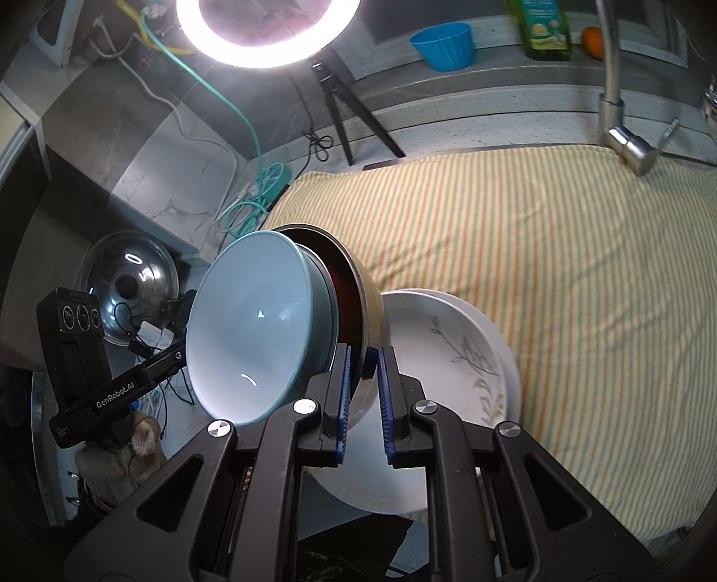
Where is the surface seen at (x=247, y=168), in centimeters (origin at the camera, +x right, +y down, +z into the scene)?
(-31.2, -31.9, 67.1)

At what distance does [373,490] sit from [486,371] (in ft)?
0.40

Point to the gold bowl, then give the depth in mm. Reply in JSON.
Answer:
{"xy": [374, 308], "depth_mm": 134}

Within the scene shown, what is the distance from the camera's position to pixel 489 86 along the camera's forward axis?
1.075ft

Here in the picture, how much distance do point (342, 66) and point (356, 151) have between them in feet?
0.68

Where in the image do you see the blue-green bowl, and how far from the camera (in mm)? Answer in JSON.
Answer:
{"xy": [255, 326], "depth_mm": 154}

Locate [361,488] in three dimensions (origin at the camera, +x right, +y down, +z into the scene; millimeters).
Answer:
(1, 156, 168)

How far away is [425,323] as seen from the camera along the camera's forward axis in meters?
0.22

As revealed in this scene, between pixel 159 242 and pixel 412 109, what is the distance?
0.68 metres

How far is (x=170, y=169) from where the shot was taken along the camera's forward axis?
49.3 centimetres

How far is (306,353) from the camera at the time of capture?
0.11m

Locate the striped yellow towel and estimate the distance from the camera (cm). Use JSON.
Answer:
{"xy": [559, 268], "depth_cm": 20.4}

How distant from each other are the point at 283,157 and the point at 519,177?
0.55 metres

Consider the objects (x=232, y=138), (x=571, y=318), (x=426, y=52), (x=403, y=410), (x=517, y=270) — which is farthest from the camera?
(x=232, y=138)

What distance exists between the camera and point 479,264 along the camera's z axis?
0.25 metres

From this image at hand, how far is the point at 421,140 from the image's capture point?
422mm

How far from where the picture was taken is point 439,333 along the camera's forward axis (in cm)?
21.5

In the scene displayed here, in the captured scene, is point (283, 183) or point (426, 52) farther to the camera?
point (283, 183)

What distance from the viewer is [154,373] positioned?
134 mm

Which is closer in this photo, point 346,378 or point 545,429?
point 346,378
